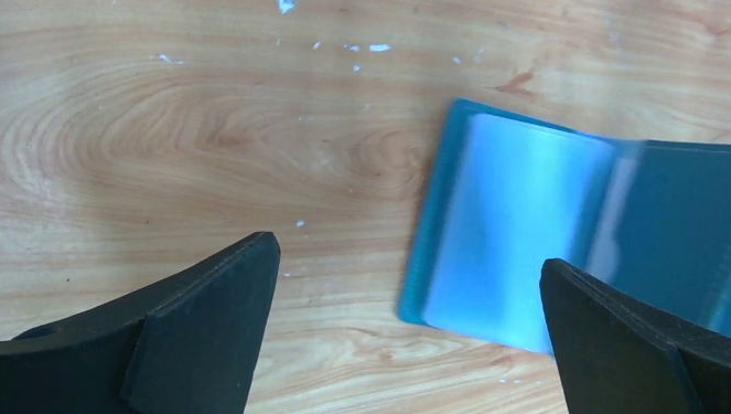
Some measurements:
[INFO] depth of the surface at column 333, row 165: 19.6cm
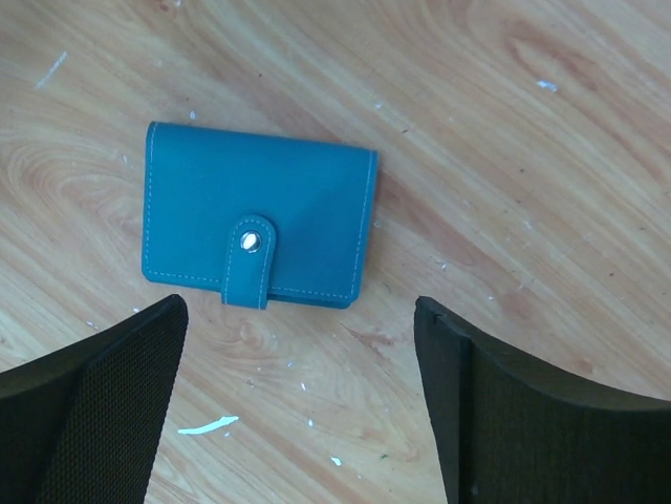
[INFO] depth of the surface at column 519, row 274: 23.1cm
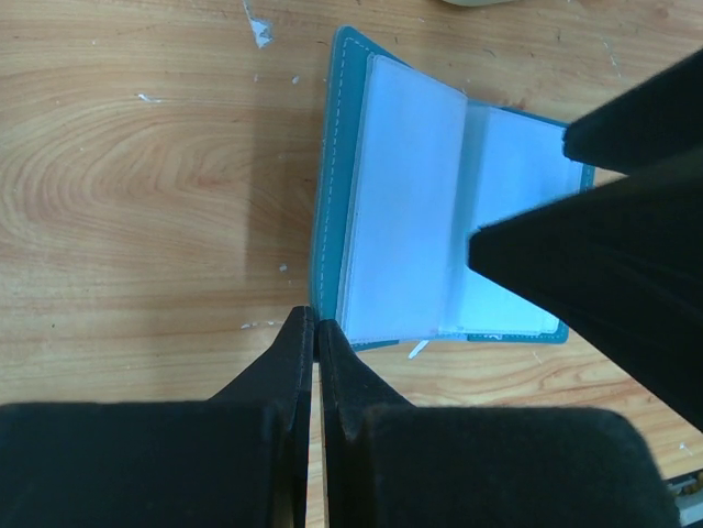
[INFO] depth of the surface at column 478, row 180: 18.6cm
